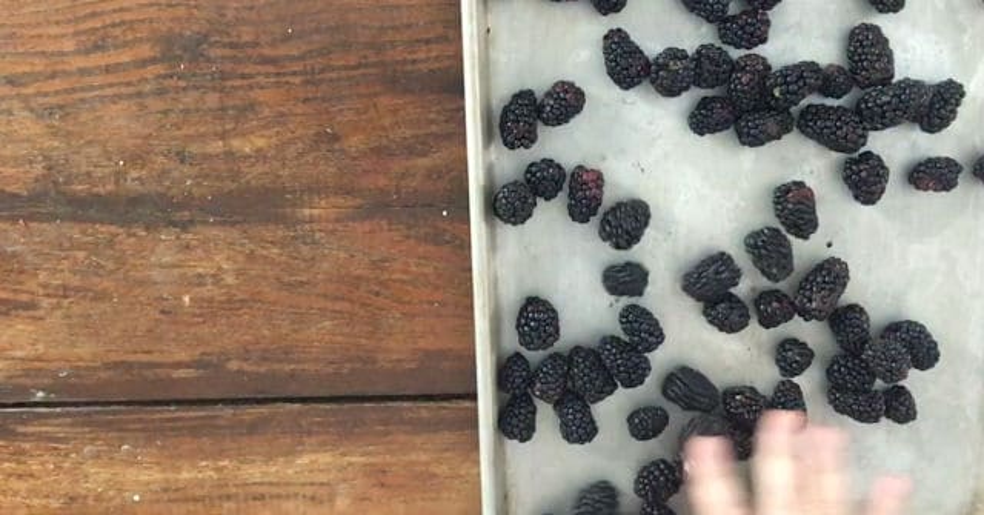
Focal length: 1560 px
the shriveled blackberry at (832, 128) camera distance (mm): 590
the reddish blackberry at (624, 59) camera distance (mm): 588
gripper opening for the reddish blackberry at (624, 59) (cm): 1.6
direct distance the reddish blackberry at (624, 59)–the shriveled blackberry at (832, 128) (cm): 8.3
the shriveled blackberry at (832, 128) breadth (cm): 1.6
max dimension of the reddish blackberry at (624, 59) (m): 0.023
